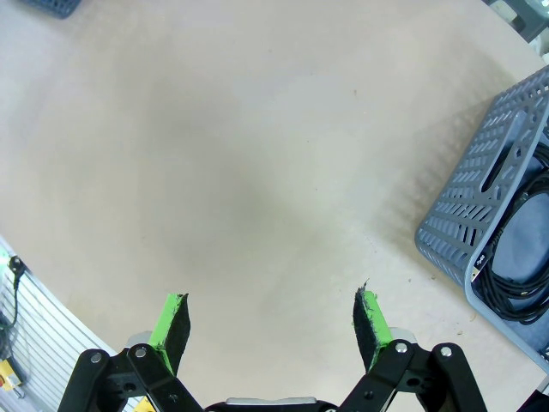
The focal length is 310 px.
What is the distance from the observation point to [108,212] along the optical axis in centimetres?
30.4

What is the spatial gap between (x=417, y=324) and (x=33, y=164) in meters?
0.49

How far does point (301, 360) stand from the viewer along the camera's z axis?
0.988ft

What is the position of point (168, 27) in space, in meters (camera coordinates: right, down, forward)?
(-0.113, -0.197, 0.277)

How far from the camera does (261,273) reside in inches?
11.59

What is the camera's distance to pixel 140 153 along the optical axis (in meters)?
0.29

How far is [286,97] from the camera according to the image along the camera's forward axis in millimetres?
274

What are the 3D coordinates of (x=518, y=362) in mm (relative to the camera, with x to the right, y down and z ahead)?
(319, 196, 279)

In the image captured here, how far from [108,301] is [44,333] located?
39.5 cm

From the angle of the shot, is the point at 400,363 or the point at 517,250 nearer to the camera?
the point at 400,363

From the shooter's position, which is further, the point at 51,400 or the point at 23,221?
the point at 51,400

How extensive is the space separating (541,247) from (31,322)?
90.4 cm

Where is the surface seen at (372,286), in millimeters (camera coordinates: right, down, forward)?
(95, 71, 286)

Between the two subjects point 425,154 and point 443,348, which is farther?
point 425,154

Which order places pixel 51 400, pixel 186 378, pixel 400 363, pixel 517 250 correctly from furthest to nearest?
pixel 51 400 → pixel 186 378 → pixel 517 250 → pixel 400 363

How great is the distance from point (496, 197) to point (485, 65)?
0.628ft

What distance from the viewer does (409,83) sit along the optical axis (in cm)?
26.2

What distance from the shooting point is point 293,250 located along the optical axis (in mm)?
289

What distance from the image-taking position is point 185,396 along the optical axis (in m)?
0.07

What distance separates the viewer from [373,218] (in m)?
0.28

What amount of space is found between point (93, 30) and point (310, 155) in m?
0.30

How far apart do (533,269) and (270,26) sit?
1.275 ft

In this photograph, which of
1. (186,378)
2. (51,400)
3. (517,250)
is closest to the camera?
(517,250)
